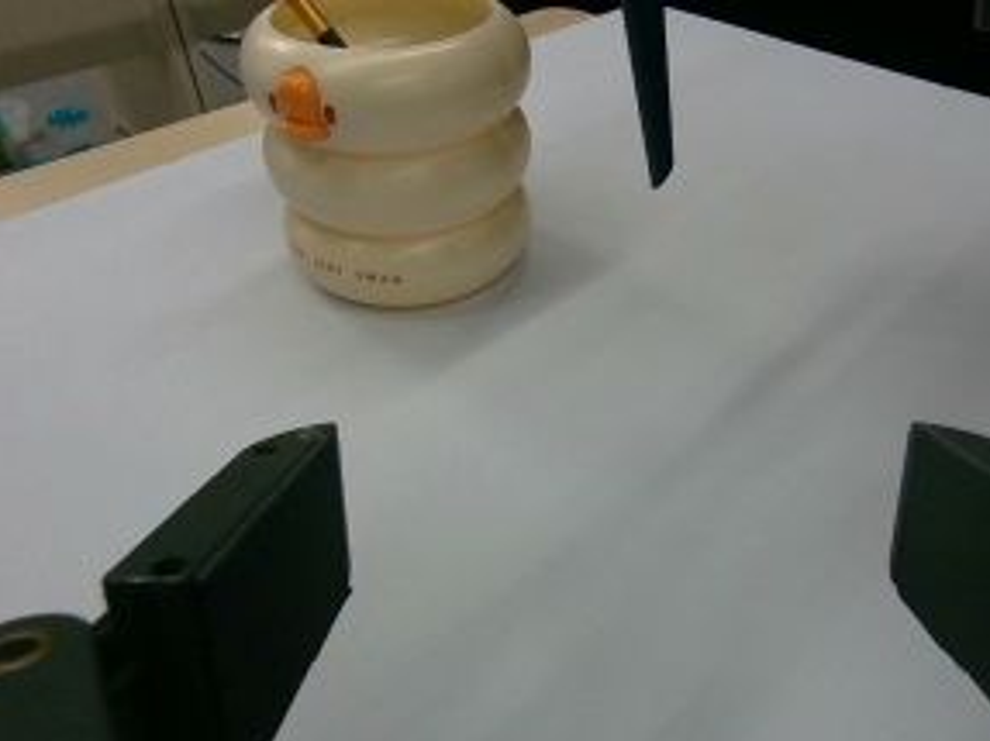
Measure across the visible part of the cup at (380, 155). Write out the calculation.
Physical span ≈ 9.7 cm
Opposite edges: (263, 155), (529, 155)
Span in pixels = 529 − 263 = 266 px
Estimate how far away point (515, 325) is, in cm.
29.6
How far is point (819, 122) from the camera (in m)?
0.43
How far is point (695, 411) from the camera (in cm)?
26.4
